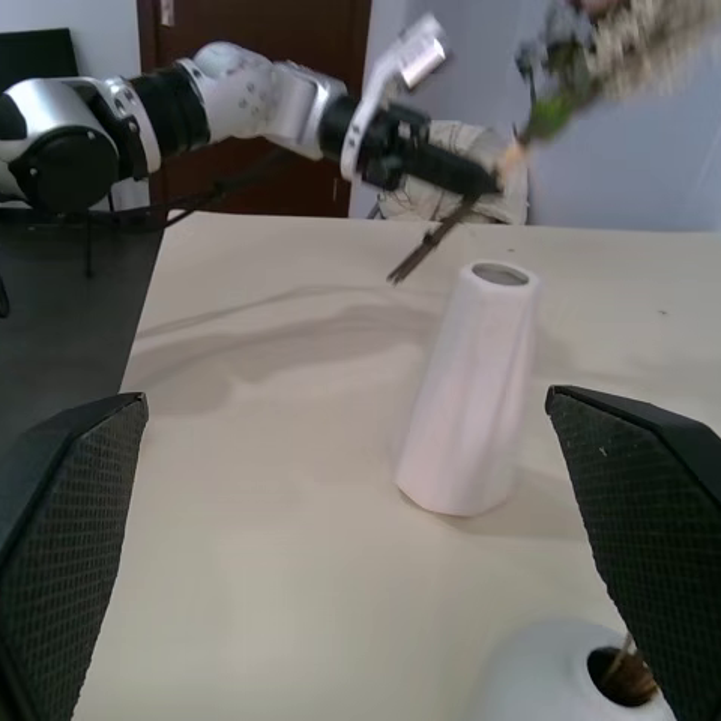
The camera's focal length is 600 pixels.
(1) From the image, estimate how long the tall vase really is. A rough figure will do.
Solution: approx. 152 millimeters
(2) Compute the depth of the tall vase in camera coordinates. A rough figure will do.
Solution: approx. 317 millimeters
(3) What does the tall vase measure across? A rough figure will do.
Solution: approx. 58 millimeters
